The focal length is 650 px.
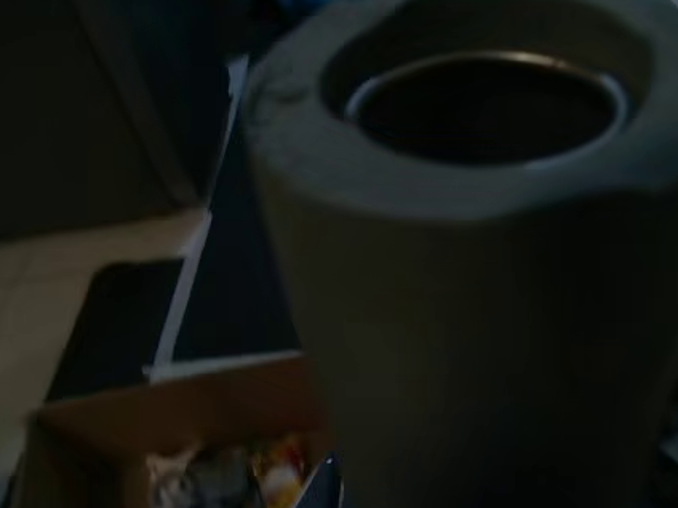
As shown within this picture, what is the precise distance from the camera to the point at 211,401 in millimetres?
867

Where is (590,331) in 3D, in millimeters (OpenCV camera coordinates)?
(16, 5, 40)

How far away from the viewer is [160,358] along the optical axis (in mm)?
1108

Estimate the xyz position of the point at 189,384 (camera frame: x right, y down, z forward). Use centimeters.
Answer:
(-19.1, 16.8, 84.5)

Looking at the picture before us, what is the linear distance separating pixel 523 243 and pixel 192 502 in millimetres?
903

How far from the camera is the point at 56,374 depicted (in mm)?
1127

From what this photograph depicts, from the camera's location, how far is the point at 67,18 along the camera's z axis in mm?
1091

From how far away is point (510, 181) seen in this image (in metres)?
0.038

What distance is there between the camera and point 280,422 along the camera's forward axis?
90.1cm

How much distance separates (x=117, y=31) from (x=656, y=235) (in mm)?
1192

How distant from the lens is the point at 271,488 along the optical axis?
2.789ft

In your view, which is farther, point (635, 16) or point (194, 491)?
point (194, 491)

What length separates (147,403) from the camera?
859mm

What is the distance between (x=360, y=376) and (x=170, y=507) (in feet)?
2.990

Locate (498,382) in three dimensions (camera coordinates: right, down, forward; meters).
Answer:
(0.011, 0.009, 0.042)

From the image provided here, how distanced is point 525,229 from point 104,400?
887mm

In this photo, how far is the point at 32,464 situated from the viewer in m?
0.816

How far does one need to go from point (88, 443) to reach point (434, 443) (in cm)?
95.0

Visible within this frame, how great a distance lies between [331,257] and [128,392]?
86.5cm

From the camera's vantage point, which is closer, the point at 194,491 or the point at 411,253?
the point at 411,253

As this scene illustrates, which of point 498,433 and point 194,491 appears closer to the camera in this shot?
point 498,433
